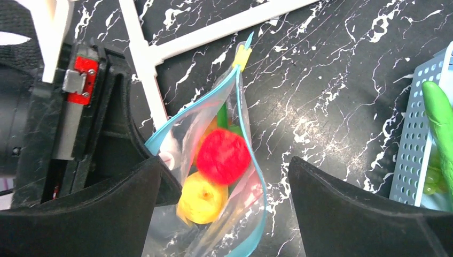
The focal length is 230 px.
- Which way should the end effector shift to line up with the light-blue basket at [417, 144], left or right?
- Right, I think.
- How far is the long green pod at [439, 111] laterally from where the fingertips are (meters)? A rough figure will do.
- Something like 0.23 meters to the right.
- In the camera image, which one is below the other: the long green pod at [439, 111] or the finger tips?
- In the camera image, the finger tips are below the long green pod at [439, 111].
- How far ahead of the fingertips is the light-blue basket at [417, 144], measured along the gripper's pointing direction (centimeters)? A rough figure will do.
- Approx. 9 centimeters.
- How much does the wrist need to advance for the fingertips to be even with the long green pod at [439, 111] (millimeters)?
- 85 millimeters.
